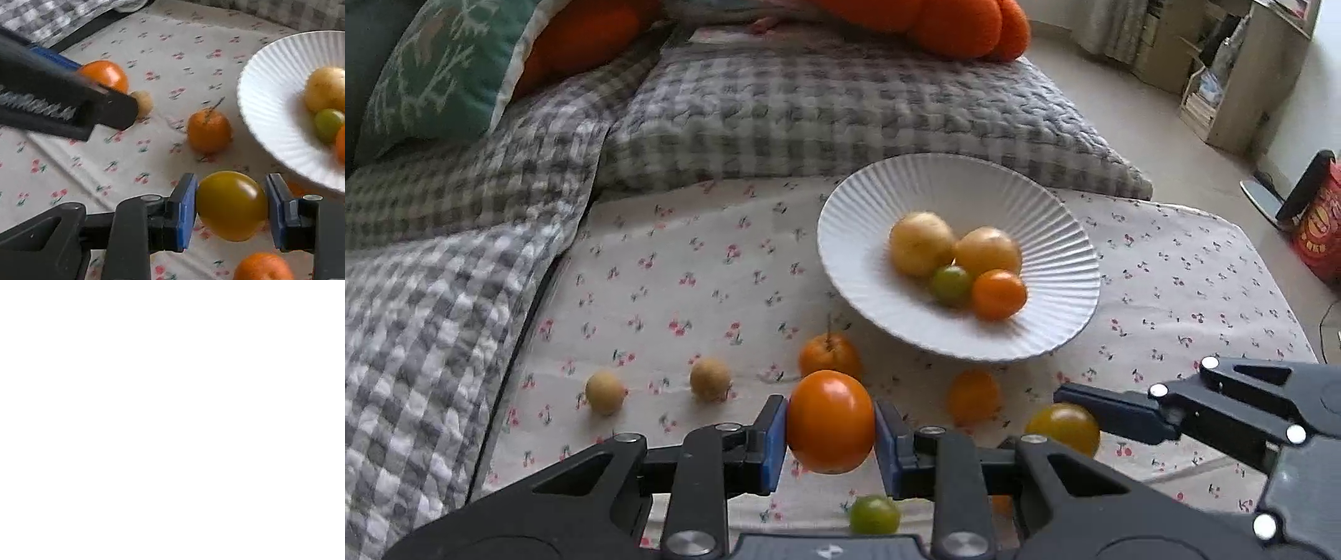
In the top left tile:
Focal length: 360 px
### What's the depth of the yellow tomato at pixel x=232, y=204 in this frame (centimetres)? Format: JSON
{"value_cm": 13.3}

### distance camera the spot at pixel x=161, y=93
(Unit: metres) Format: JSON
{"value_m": 0.369}

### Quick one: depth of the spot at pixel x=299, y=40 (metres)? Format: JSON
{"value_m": 0.344}

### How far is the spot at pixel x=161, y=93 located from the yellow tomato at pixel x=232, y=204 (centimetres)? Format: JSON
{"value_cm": 25.0}

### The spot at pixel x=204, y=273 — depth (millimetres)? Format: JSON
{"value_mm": 237}

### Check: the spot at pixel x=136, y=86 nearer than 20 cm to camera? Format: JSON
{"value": false}

